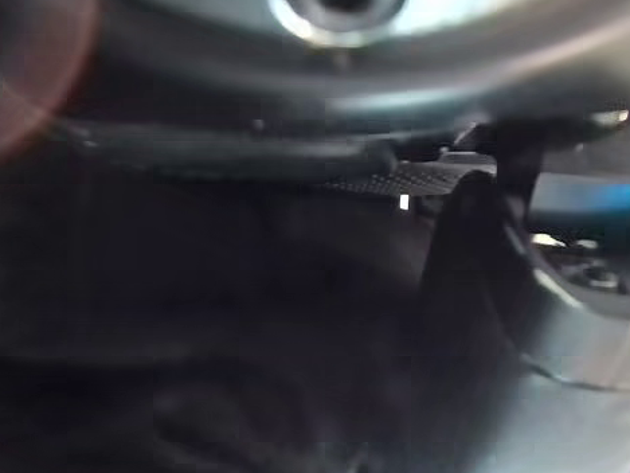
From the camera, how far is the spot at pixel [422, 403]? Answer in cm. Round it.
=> 7
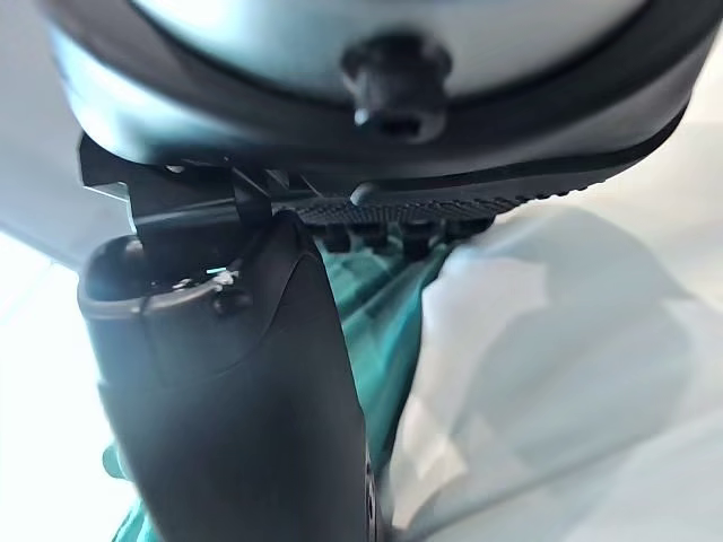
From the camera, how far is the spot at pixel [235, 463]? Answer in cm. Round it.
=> 5
